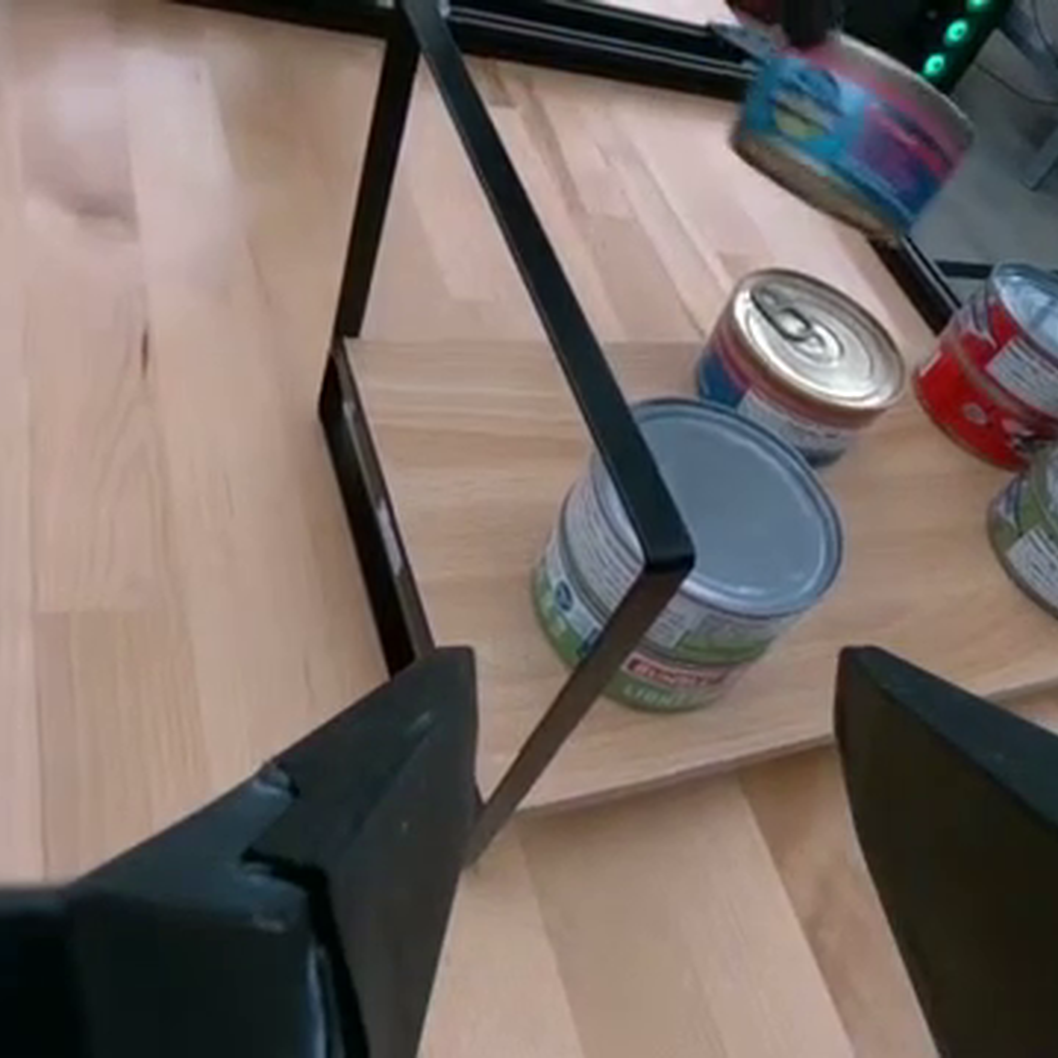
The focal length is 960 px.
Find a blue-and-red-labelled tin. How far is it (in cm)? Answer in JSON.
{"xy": [853, 133], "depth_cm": 33.0}
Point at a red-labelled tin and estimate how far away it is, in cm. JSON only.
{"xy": [1035, 357], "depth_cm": 43.8}
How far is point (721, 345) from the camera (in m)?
0.408
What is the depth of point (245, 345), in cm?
41.3
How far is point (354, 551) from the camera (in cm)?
36.8
